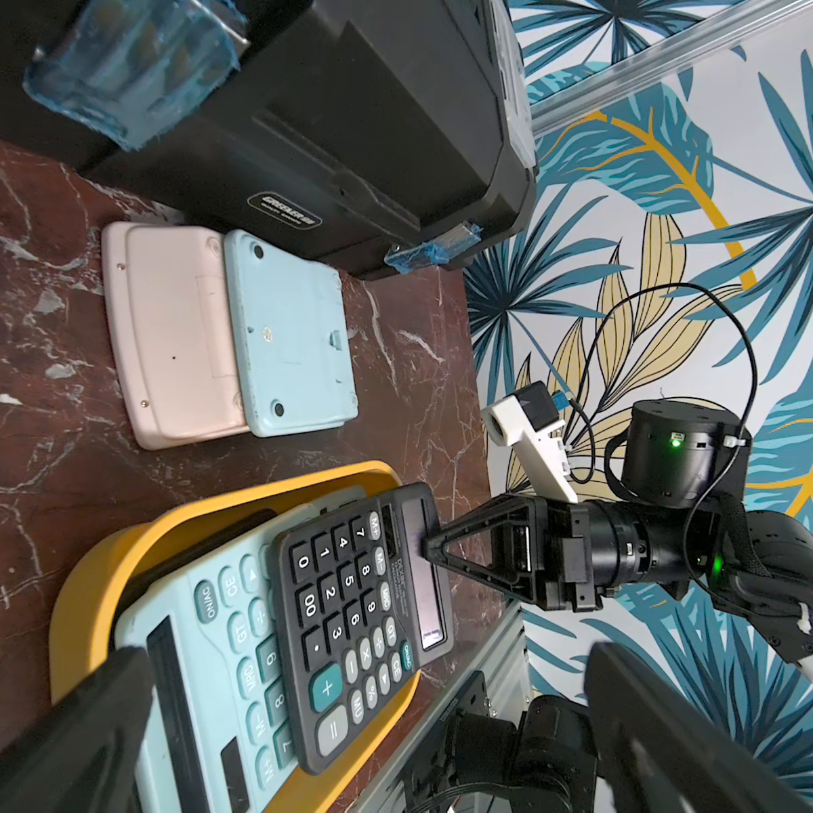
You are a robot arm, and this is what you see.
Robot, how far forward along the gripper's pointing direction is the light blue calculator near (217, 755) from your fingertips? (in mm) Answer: The gripper's remaining advance to be level with the light blue calculator near (217, 755) is 51 millimetres.
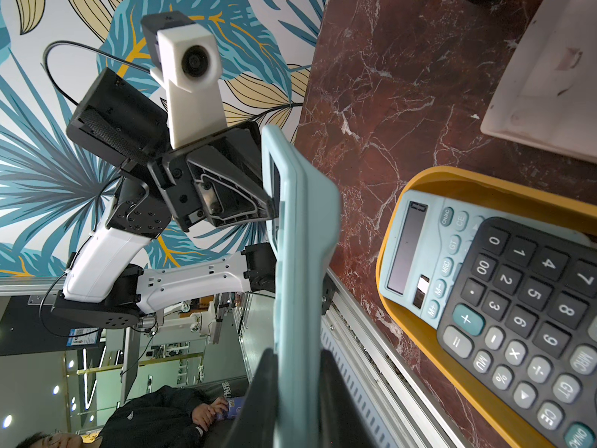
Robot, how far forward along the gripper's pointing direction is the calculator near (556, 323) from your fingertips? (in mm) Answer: The gripper's remaining advance to be level with the calculator near (556, 323) is 60 millimetres.
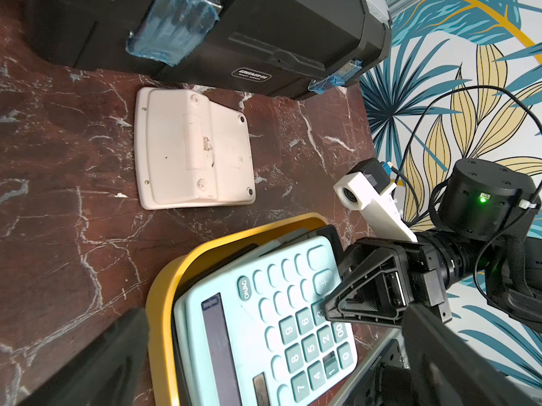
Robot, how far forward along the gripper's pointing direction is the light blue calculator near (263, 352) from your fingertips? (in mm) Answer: The gripper's remaining advance to be level with the light blue calculator near (263, 352) is 67 millimetres.
